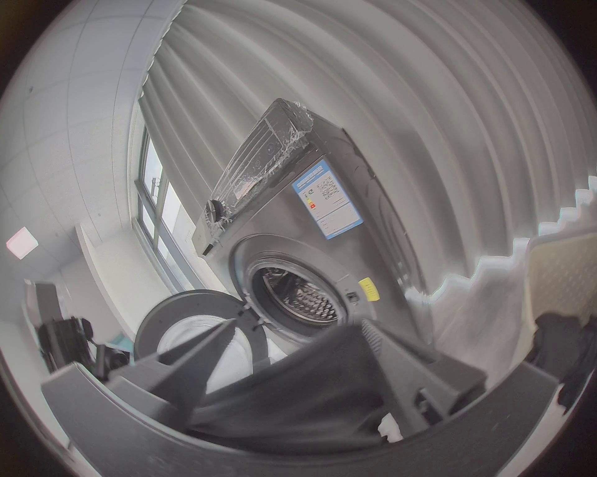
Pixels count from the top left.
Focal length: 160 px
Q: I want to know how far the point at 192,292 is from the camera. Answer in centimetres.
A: 43.7 centimetres
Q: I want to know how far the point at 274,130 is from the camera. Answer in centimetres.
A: 21.9 centimetres
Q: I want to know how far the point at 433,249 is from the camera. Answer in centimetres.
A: 57.0 centimetres
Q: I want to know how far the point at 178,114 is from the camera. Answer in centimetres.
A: 80.6 centimetres
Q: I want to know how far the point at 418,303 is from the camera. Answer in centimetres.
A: 30.1 centimetres
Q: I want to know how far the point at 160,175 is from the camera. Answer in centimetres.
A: 162.0 centimetres
